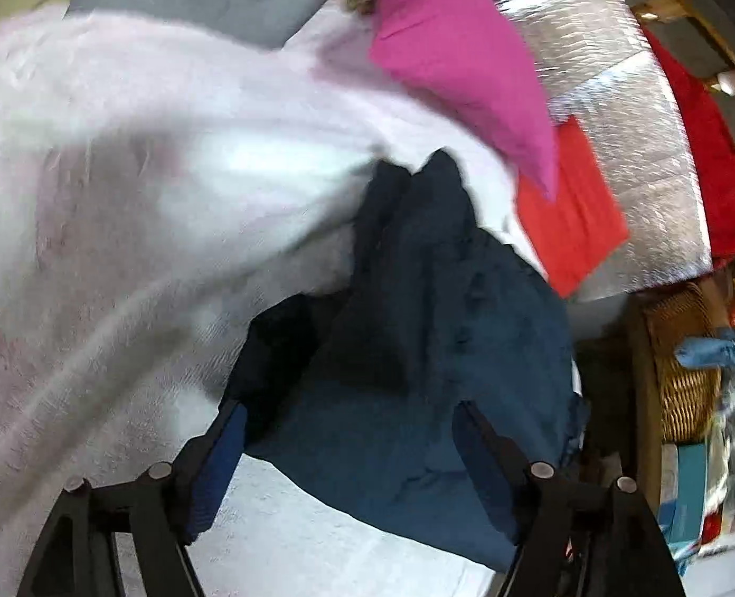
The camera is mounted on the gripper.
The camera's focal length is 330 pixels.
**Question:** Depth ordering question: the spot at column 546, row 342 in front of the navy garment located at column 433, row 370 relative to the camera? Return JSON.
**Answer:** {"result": false}

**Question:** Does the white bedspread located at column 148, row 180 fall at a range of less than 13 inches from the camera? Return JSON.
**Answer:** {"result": true}

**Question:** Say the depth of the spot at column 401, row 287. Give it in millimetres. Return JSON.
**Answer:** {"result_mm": 178}

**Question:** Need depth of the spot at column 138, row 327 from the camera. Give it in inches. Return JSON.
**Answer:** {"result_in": 5.2}

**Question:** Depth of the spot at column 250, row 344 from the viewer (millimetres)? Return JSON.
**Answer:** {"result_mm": 160}

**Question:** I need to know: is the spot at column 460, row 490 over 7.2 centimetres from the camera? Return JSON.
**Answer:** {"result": true}

